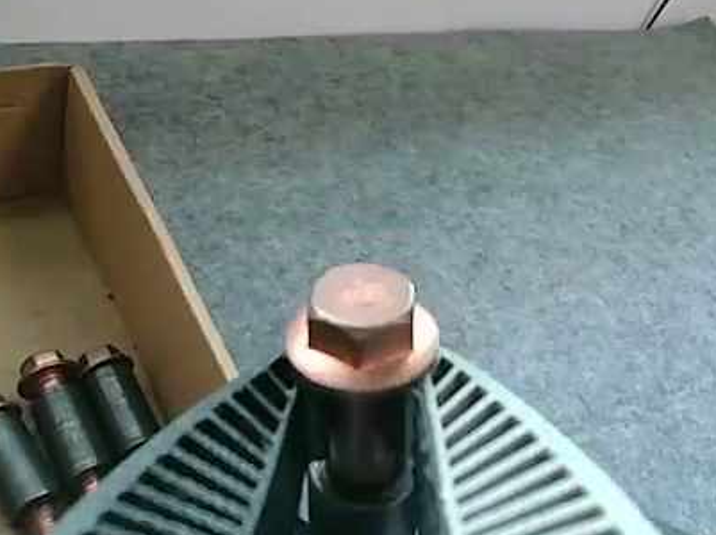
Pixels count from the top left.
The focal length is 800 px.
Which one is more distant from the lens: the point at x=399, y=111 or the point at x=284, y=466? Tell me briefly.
The point at x=399, y=111, it's more distant.
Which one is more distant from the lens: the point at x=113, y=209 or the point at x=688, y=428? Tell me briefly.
The point at x=688, y=428, it's more distant.
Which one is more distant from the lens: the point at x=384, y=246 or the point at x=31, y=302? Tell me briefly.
The point at x=384, y=246, it's more distant.
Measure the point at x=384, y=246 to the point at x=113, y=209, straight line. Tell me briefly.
It's about 13.5 cm.
